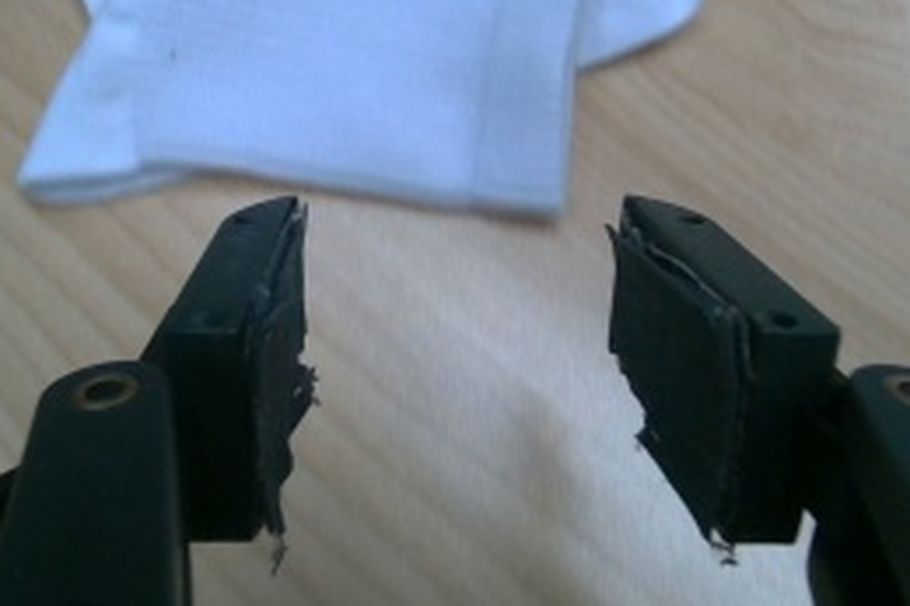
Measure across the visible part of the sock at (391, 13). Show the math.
Actual span ~ 14.2 cm
Endpoints: (103, 7), (684, 20)
Apparent span = sqrt((684 - 103)**2 + (20 - 7)**2) = 581 px
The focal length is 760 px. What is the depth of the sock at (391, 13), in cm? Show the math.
Depth = focal length * actual span / apparent span = 760 * 14.2 / 581 = 18.6 cm
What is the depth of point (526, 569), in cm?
14.3
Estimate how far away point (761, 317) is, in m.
0.07
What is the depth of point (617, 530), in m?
0.14
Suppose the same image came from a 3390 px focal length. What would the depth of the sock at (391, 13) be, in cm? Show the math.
Depth = focal length * actual span / apparent span = 3390 * 14.2 / 581 = 82.9 cm
